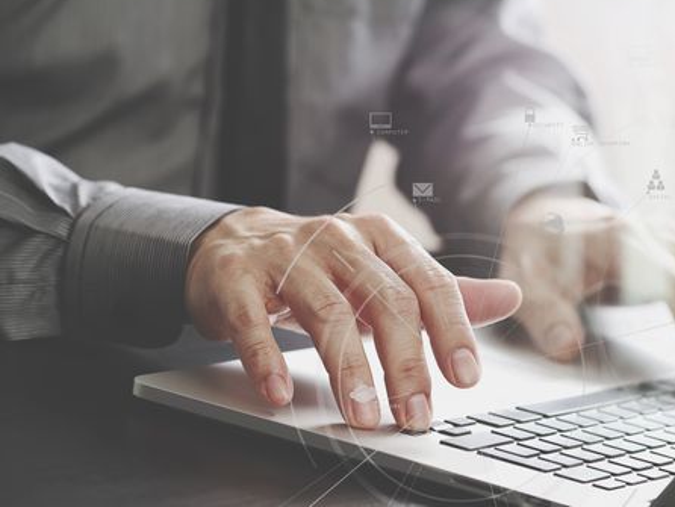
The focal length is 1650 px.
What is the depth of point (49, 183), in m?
1.148
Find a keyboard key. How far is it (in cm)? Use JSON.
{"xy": [578, 401], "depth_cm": 83.5}
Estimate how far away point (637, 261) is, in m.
0.816
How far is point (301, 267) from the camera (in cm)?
90.1
